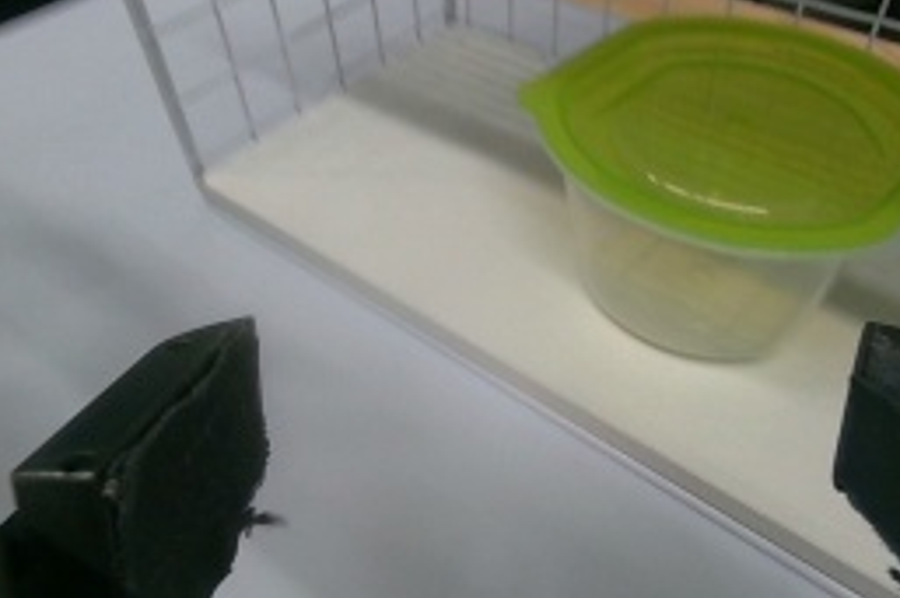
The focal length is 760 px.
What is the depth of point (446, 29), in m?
0.36
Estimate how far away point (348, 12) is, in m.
0.41
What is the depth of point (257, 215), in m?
0.28
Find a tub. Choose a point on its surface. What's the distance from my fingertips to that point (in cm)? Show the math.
Where the fingertips would meet: at (535, 375), depth ≈ 11.2 cm
Tub: at (740, 176), depth ≈ 19.4 cm
Ahead = object depth - fingertip depth = 19.4 - 11.2 = 8.2 cm
Right of the fingertips ≈ 5.9 cm
Down from the fingertips ≈ -4.6 cm
Total distance = sqrt(ahead^2 + right^2 + down^2) = sqrt(8.2^2 + 5.9^2 + (-4.6)^2) = 11.1 cm
